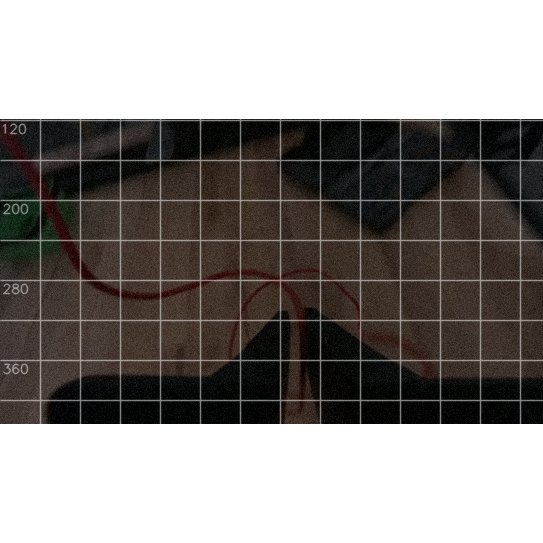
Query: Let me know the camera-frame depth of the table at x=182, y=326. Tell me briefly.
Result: Looks like 30.2 cm.
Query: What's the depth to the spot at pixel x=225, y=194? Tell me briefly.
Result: Somewhere near 39.6 cm.
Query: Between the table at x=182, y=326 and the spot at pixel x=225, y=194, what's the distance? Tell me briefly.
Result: approx 19.9 cm
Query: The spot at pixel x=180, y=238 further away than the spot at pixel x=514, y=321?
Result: Yes.
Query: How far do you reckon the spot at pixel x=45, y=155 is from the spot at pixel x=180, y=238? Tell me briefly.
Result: Around 48.0 cm.
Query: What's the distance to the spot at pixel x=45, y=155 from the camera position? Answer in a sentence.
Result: The spot at pixel x=45, y=155 sits about 59.3 cm away.
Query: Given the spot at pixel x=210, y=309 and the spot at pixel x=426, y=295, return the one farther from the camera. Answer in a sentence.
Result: It's the spot at pixel x=210, y=309.
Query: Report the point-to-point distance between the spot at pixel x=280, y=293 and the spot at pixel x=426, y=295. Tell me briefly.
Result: About 14.2 cm apart.
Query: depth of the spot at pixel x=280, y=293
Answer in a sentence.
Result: I'd say 29.5 cm.
